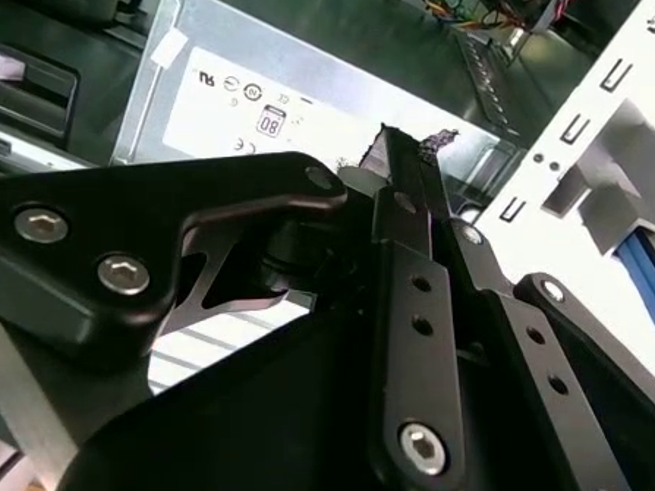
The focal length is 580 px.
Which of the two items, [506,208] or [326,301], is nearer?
[326,301]

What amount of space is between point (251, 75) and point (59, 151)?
0.08 metres

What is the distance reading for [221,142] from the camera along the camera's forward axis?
0.734 feet

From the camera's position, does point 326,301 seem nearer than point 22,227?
No

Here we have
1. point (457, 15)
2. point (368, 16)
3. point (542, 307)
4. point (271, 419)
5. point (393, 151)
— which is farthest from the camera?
point (457, 15)

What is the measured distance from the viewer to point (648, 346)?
48.3cm

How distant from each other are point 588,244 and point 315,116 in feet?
0.97

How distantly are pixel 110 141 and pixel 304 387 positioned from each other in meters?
0.21

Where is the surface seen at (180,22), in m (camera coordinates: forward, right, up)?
(0.197, -0.051, 0.077)

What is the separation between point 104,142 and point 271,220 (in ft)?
0.57

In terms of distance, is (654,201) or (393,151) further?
(654,201)

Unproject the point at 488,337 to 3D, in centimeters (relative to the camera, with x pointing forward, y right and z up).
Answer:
(9.3, 2.6, -1.5)

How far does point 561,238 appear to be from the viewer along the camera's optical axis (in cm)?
42.6

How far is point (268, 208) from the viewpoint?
0.331 ft

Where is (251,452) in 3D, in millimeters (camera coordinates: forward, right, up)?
(65, -8, -22)

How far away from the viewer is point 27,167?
22.7cm

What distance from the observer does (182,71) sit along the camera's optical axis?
0.681ft

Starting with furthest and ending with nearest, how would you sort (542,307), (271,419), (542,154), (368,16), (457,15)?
(457,15)
(368,16)
(542,154)
(542,307)
(271,419)

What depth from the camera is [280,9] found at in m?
0.21

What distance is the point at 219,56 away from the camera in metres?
0.20

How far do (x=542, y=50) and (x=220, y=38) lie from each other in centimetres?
14.8

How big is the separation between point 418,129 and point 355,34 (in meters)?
0.05

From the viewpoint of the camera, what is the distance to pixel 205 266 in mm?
98
